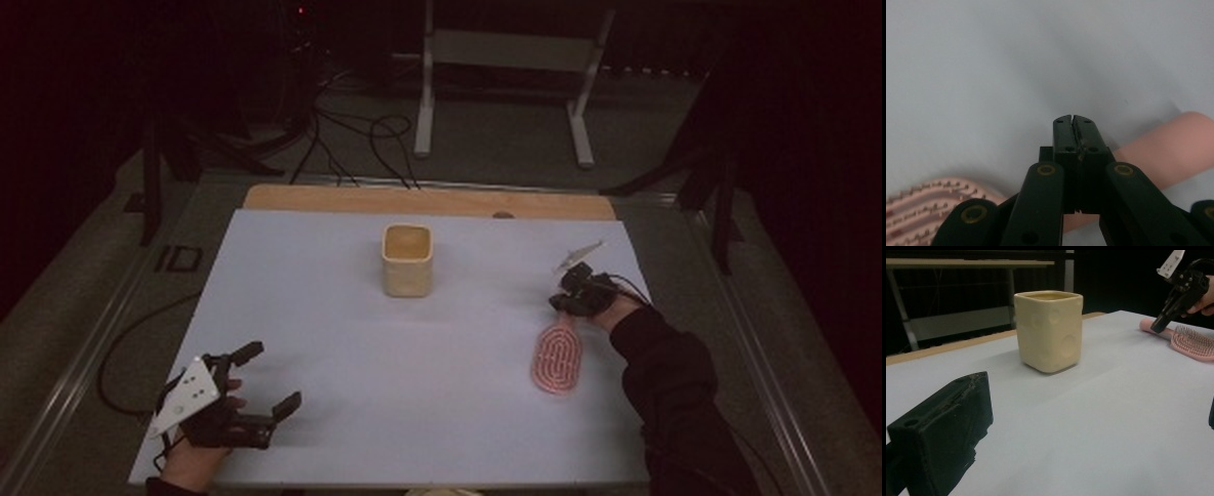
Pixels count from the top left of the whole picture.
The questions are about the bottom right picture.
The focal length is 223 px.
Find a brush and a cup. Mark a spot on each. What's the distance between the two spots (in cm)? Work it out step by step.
Brush: pixel (1199, 342), depth ≈ 44.7 cm
Cup: pixel (1048, 329), depth ≈ 30.1 cm
Gap across the image ≈ 28.3 cm
Depth gap = 44.7 - 30.1 = 14.6 cm
Total distance = √(gap across the image² + depth gap²) = √(28.3² + 14.6²) = 31.8 cm
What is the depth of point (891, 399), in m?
0.27
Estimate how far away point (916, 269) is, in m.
1.49
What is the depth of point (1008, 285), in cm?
171.8
